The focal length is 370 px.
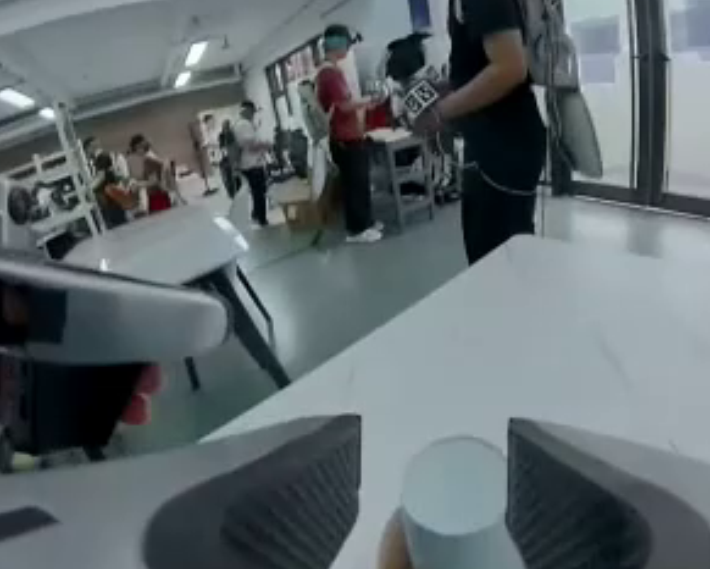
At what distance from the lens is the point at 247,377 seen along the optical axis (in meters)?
1.797

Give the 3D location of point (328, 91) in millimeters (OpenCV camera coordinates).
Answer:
(-222, -1297, 2326)

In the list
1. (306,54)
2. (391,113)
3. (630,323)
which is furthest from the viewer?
(306,54)

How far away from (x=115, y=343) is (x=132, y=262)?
47.36 inches

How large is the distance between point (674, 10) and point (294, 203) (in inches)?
135.51

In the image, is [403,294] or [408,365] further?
[403,294]

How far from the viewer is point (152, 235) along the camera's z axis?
1.411 meters

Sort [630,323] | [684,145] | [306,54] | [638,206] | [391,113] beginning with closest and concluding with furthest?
[630,323]
[684,145]
[638,206]
[391,113]
[306,54]

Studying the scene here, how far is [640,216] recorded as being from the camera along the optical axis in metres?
2.214

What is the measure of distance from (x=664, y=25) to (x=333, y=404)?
3.006 m

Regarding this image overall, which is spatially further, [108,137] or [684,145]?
[108,137]

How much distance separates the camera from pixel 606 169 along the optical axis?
7.977 feet

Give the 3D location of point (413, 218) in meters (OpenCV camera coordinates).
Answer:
(0.498, -0.570, 3.122)

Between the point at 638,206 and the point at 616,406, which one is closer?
the point at 616,406

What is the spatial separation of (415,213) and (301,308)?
4.641 ft

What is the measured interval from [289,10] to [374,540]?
585.9cm

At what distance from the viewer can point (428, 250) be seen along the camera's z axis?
255.6cm

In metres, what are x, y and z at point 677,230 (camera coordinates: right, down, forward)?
(2.183, -0.320, 1.892)

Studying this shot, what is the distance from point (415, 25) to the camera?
308.8cm

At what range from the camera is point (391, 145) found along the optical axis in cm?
260.4

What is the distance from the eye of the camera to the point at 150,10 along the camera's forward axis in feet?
9.662

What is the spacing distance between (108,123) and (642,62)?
23.334 ft

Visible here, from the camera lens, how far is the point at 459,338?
45.5 centimetres
